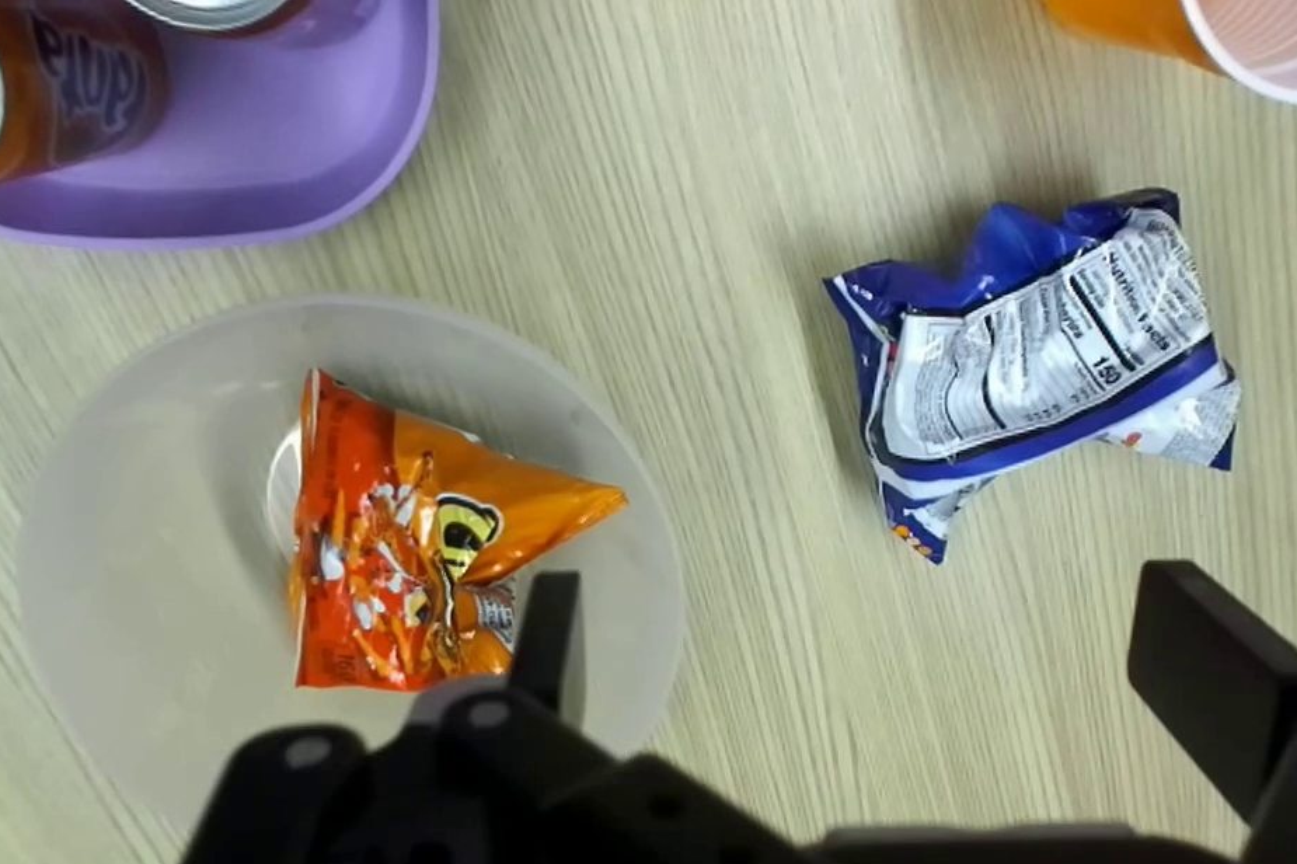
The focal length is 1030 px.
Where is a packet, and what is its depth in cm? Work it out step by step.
Pixel: (1041, 354)
Opposite edges: (860, 418), (1205, 307)
Size in pixels = sqrt((1205 - 860)^2 + (418 - 307)^2) = 362 px
Physical size ≈ 11.6 cm
Depth = focal length * physical size / size in pixels = 1030 * 11.6 / 362 = 33.0 cm
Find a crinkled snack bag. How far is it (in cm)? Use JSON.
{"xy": [429, 515], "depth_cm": 33.3}
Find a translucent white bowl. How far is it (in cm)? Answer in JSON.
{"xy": [149, 557], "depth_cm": 35.4}
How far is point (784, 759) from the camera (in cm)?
45.2
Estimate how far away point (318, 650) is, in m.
0.360
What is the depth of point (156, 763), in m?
0.349
